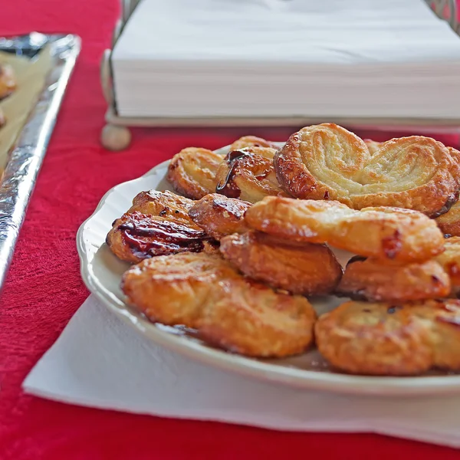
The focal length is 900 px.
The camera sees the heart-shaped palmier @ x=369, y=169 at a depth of 40.7 centimetres.
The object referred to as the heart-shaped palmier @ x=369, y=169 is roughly 8.3 centimetres long.
